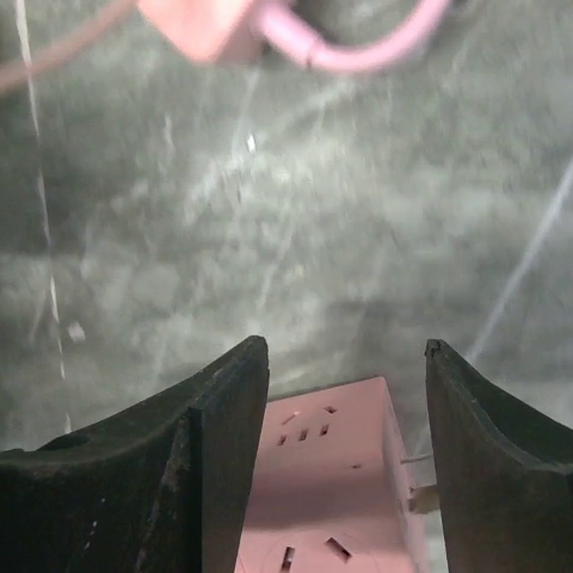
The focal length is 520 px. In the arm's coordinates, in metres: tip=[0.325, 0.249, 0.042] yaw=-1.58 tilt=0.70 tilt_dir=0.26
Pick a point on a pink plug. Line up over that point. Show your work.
Pink plug: at (220, 30)
Going straight down, the gripper lands at: (369, 320)
Gap right in the picture ≈ -0.036 m
Gap up in the picture ≈ 0.089 m
Picture right, in the arm's axes = (cos(yaw), sin(yaw)) = (cos(-1.58), sin(-1.58)) = (-0.009, -1.000)
Picture up, in the arm's axes = (-sin(yaw), cos(yaw)) = (1.000, -0.009)
Move = gap right × picture right + gap up × picture up = -0.036 × (-0.009, -1.000) + 0.089 × (1.000, -0.009) = (0.089, 0.035) m
New position = tip + move = (0.325, 0.249) + (0.089, 0.035) = (0.414, 0.284) m
Distance to move = √(0.089² + 0.035²) = 0.096 m
Already lined up (within 0.02 m)? 0.096 ≥ 0.02, so no
